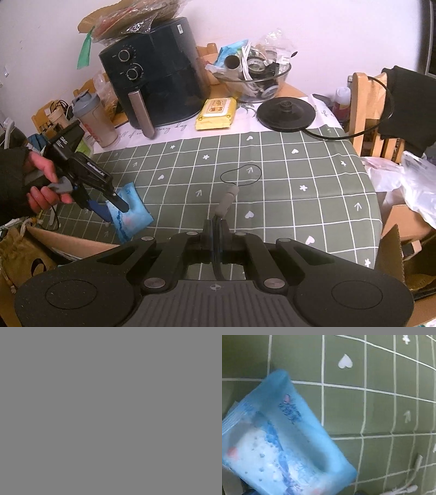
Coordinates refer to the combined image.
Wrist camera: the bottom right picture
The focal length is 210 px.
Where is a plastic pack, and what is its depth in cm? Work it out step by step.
Position in the image: (280, 449)
Edge pixels: (248, 485), (318, 420)
Span in the image = sqrt((318 - 248)**2 + (485 - 420)**2) = 96 px
True span ~ 6.9 cm
Depth = focal length * true span / span in the image = 210 * 6.9 / 96 = 15.1 cm
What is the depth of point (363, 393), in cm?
19.1
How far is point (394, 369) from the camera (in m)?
0.21
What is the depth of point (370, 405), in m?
0.20
